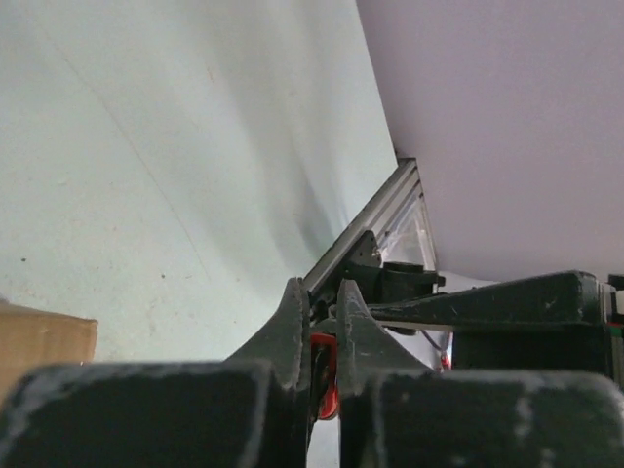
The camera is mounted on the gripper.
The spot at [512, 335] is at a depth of 180 millimetres.
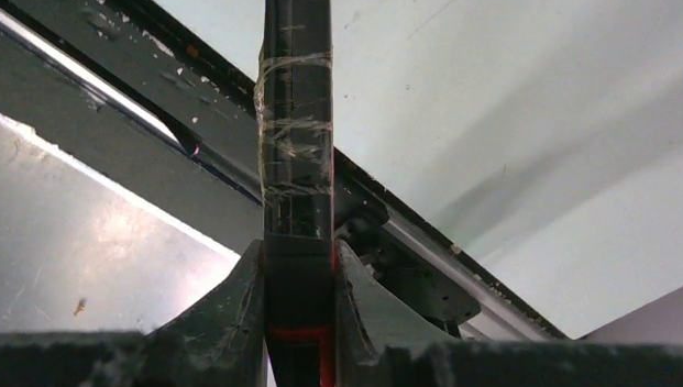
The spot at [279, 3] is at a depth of 117 millimetres.
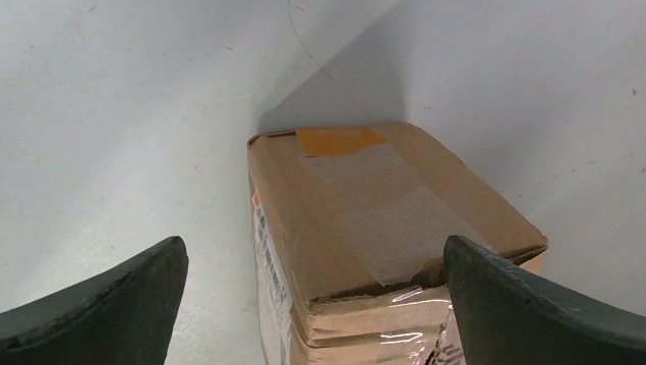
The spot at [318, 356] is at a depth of 148 millimetres.
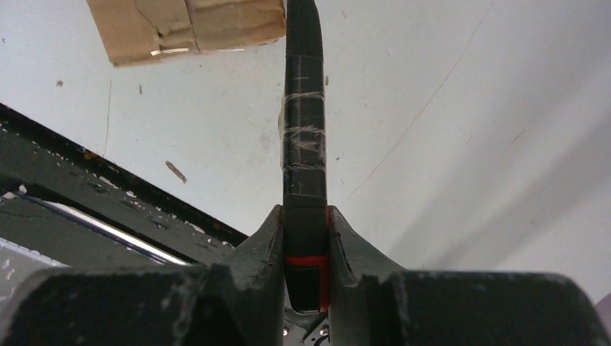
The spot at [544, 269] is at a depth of 427 millimetres.
